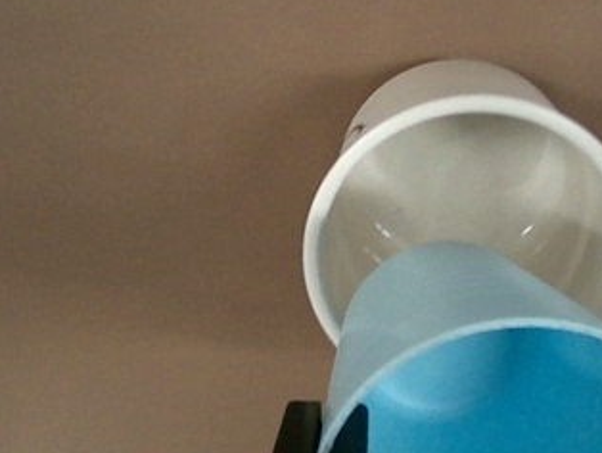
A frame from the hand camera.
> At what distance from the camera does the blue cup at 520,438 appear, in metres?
0.198 metres.
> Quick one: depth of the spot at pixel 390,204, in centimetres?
28.6 centimetres.
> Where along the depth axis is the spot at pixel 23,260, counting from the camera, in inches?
12.7 inches.
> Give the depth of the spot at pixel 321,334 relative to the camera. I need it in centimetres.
31.8 centimetres.
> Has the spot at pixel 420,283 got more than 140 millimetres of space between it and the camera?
Yes.
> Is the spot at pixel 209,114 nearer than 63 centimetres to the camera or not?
Yes.
